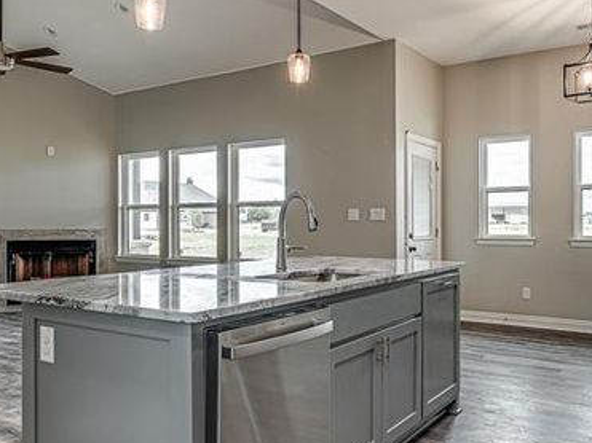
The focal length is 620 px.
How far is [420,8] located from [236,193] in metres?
3.48

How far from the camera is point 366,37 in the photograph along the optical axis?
6405mm

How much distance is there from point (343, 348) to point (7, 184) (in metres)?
7.14

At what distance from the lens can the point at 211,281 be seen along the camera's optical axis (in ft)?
8.41

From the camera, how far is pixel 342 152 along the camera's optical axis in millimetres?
6758

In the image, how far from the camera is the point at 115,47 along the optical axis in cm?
787

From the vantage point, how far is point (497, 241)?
6.69 metres

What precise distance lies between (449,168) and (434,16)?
2.03m

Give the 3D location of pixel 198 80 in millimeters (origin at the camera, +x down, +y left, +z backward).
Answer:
(-1858, 1285, -8256)

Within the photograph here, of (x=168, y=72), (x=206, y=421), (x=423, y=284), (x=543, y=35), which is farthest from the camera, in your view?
(x=168, y=72)

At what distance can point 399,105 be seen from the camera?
6.32 m

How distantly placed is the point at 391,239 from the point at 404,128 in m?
1.17

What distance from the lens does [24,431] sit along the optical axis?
85.2 inches

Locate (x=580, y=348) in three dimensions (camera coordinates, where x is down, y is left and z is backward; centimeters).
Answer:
(114, -255, -543)

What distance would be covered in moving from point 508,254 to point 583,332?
109cm

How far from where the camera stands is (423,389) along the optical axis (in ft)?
10.6

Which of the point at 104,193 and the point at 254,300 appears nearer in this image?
the point at 254,300

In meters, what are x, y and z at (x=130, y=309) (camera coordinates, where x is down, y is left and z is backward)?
(0.26, 0.48, -1.79)

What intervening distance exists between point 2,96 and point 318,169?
443 centimetres

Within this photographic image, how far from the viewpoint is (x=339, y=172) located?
6782 mm

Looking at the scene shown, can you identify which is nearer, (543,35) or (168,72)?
(543,35)

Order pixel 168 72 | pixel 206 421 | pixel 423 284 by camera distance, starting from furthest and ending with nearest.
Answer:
1. pixel 168 72
2. pixel 423 284
3. pixel 206 421

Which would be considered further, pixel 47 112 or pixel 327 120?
pixel 47 112
